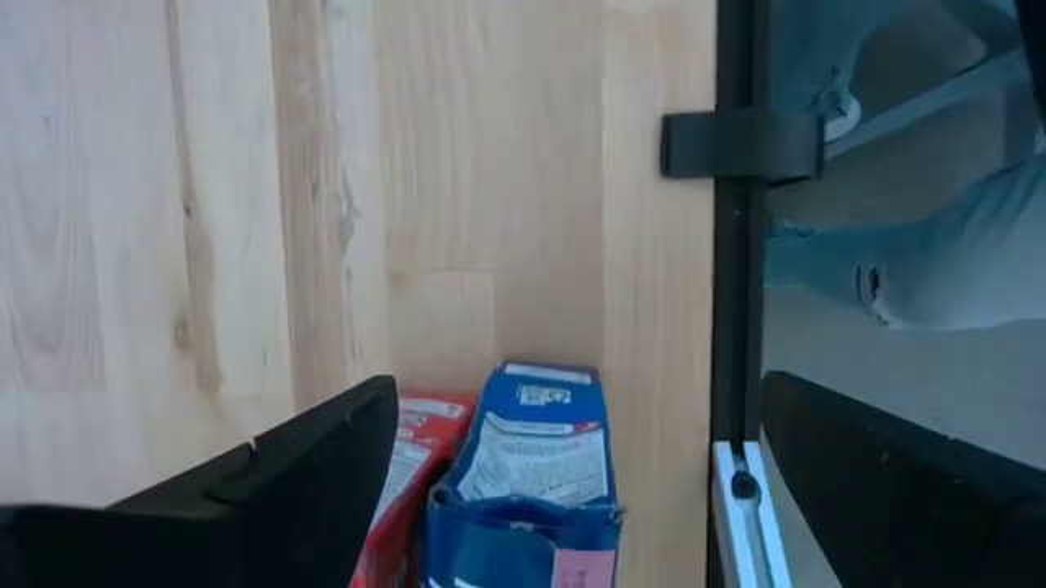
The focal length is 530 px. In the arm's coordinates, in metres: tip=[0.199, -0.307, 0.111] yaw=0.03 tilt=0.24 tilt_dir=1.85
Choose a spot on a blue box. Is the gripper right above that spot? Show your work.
Blue box: at (527, 466)
Spot straight below the gripper: (568, 312)
Gap right in the image ~ -0.012 m
Gap up in the image ~ -0.027 m
Image right, in the arm's axes = (cos(yaw), sin(yaw)) = (cos(0.03), sin(0.03)) = (1.000, 0.030)
Image up, in the arm's axes = (-sin(yaw), cos(yaw)) = (-0.030, 1.000)
Move = gap right * image right + gap up * image up = -0.012 * (1.000, 0.030) + (-0.027) * (-0.030, 1.000) = (-0.011, -0.027) m
New position = tip + move = (0.199, -0.307) + (-0.011, -0.027) = (0.188, -0.334) m
Length of the move = sqrt((-0.011)**2 + (-0.027)**2) = 0.029 m
Lined up (within 0.02 m)? 0.029 >= 0.02, so no
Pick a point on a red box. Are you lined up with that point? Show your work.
Red box: at (415, 458)
Spot straight below the gripper: (568, 312)
Gap right in the image ~ -0.049 m
Gap up in the image ~ -0.038 m
Image right, in the arm's axes = (cos(yaw), sin(yaw)) = (cos(0.03), sin(0.03)) = (1.000, 0.030)
Image up, in the arm's axes = (-sin(yaw), cos(yaw)) = (-0.030, 1.000)
Move = gap right * image right + gap up * image up = -0.049 * (1.000, 0.030) + (-0.038) * (-0.030, 1.000) = (-0.048, -0.039) m
New position = tip + move = (0.199, -0.307) + (-0.048, -0.039) = (0.151, -0.346) m
Length of the move = sqrt((-0.048)**2 + (-0.039)**2) = 0.062 m
Lined up (within 0.02 m)? 0.062 >= 0.02, so no
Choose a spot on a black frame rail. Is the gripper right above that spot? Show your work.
Black frame rail: at (737, 245)
Spot straight below the gripper: (568, 312)
Gap right in the image ~ 0.068 m
Gap up in the image ~ 0.028 m
Image right, in the arm's axes = (cos(yaw), sin(yaw)) = (cos(0.03), sin(0.03)) = (1.000, 0.030)
Image up, in the arm's axes = (-sin(yaw), cos(yaw)) = (-0.030, 1.000)
Move = gap right * image right + gap up * image up = 0.068 * (1.000, 0.030) + 0.028 * (-0.030, 1.000) = (0.067, 0.030) m
New position = tip + move = (0.199, -0.307) + (0.067, 0.030) = (0.266, -0.277) m
Length of the move = sqrt(0.067**2 + 0.030**2) = 0.073 m
Lined up (within 0.02 m)? 0.073 >= 0.02, so no
